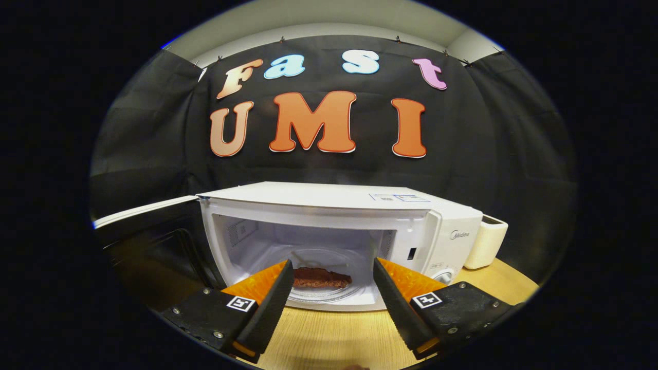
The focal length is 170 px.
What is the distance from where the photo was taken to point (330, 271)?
29.9 cm

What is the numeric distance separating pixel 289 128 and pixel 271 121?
96mm

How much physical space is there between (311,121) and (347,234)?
0.495 meters

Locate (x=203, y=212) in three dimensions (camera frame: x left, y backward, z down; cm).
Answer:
(18.6, -18.7, 3.9)

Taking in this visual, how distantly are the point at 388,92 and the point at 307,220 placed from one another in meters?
0.707

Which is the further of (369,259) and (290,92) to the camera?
(290,92)

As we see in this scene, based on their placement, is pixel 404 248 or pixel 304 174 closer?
pixel 404 248

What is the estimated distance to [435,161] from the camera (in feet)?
1.937

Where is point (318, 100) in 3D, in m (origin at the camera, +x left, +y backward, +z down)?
(0.048, -0.598, -0.418)

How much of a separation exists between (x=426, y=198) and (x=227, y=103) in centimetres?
91.8

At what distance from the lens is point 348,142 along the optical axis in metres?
0.609

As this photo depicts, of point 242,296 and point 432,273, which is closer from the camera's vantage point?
point 242,296

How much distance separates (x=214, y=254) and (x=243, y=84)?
86.3 centimetres

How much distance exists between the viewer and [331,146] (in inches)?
24.21

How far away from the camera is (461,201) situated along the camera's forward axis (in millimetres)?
592

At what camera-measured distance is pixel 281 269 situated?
0.125 metres

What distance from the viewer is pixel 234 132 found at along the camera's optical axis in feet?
2.071

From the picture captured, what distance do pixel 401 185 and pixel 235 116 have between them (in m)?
0.827

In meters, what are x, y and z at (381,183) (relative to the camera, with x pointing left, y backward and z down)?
(-0.200, -0.619, -0.023)

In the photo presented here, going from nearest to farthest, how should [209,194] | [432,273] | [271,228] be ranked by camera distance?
[432,273]
[209,194]
[271,228]

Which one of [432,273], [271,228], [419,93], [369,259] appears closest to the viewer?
[432,273]

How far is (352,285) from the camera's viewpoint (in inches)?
10.49

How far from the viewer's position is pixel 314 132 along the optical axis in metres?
0.612
